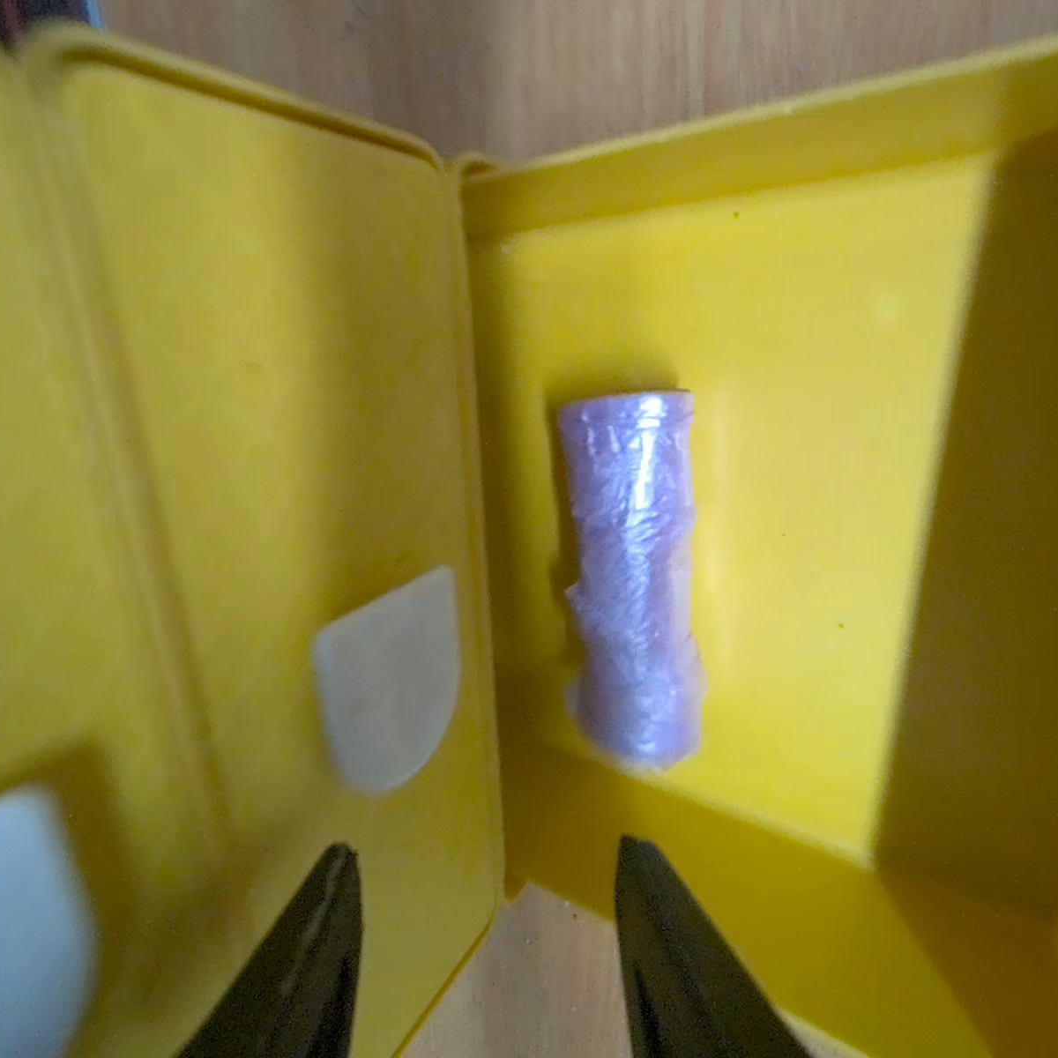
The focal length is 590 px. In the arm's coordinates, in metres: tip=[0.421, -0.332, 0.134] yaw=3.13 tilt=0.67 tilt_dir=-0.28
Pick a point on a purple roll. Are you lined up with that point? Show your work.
Purple roll: at (637, 696)
Going straight down, the gripper lands at: (675, 648)
Offset right in the picture ≈ -0.008 m
Offset up in the picture ≈ -0.014 m
Picture right, in the arm's axes = (cos(yaw), sin(yaw)) = (cos(3.13), sin(3.13)) = (-1.000, 0.012)
Picture up, in the arm's axes = (-sin(yaw), cos(yaw)) = (-0.012, -1.000)
Move = offset right × picture right + offset up × picture up = -0.008 × (-1.000, 0.012) + (-0.014) × (-0.012, -1.000) = (0.008, 0.014) m
New position = tip + move = (0.421, -0.332) + (0.008, 0.014) = (0.429, -0.318) m
Distance to move = √(0.008² + 0.014²) = 0.016 m
Lined up (within 0.02 m)? 0.016 < 0.02, so yes
